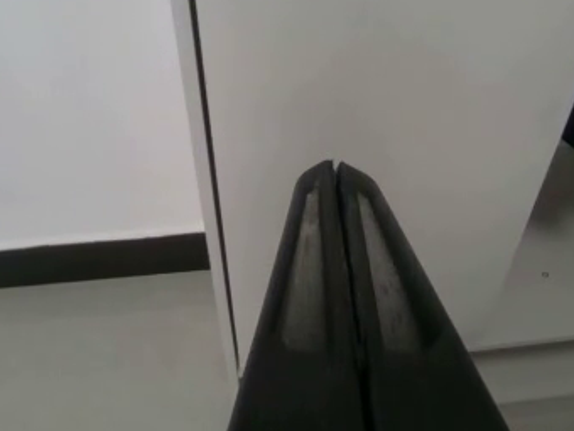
Of the pair the surface at (x=345, y=81) and the surface at (x=83, y=78), the one farther out is the surface at (x=83, y=78).
The distance between the lens and the surface at (x=454, y=117) is 13.1 inches.
Checking the surface at (x=478, y=120) against the surface at (x=113, y=166), the farther from the camera turns out to be the surface at (x=113, y=166).
Looking through the camera, the surface at (x=120, y=103) is about 23.2 inches away.
The straight-line distance between the surface at (x=345, y=81) and the surface at (x=113, y=166) is 16.2 inches.
Seen from the camera, the surface at (x=152, y=318) lies at a depth of 27.7 inches.
Between the surface at (x=120, y=103) and the surface at (x=454, y=117), the distance is 15.1 inches.
